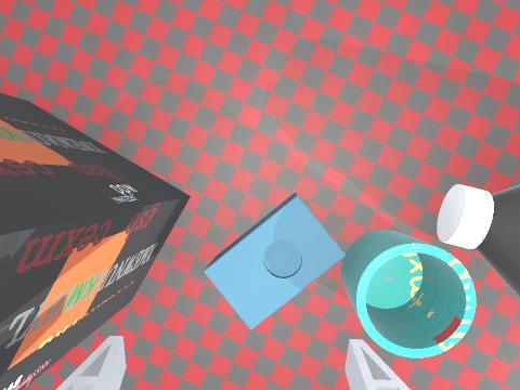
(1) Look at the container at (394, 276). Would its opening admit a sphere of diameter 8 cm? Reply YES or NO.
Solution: NO
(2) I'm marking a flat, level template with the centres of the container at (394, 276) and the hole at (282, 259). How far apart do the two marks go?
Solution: 6 cm
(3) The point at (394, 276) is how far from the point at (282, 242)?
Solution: 8 cm
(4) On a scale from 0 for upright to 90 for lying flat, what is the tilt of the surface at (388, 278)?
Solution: 90 deg
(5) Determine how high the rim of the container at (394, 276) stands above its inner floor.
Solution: 6 cm
